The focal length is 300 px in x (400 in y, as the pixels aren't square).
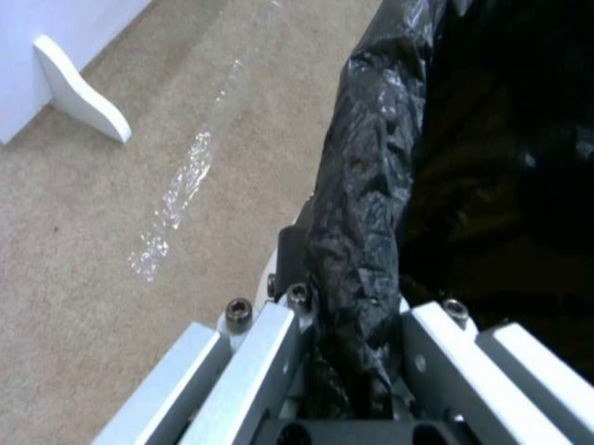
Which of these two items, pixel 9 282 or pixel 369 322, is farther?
pixel 9 282

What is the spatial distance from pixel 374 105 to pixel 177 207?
48.8 cm

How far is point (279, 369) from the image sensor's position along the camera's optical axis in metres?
0.08

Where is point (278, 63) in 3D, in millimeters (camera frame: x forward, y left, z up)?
(759, 46, 300)

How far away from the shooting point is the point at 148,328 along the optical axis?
44.1cm

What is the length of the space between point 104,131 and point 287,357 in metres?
0.61

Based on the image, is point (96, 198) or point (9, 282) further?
point (96, 198)

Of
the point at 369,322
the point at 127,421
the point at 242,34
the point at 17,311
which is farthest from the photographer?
the point at 242,34

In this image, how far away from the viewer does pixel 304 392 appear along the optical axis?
91mm

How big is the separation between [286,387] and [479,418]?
0.157 feet

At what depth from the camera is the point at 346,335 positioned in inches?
3.31

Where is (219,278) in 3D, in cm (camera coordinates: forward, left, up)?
(49.8, 12.7, -7.0)

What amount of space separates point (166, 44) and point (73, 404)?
1.889 feet

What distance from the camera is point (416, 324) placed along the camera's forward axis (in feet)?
0.27

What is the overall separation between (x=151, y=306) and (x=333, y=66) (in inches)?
24.70

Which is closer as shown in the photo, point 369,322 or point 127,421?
point 127,421

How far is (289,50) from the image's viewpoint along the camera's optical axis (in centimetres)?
79.1

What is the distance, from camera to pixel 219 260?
0.51m

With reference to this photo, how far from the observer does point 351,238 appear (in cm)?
9.2

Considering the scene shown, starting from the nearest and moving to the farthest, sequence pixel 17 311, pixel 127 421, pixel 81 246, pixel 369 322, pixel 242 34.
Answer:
pixel 127 421
pixel 369 322
pixel 17 311
pixel 81 246
pixel 242 34

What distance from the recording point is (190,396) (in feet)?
0.24

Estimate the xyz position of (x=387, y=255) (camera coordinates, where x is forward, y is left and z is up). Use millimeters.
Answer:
(92, -27, -8)

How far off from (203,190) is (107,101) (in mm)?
204
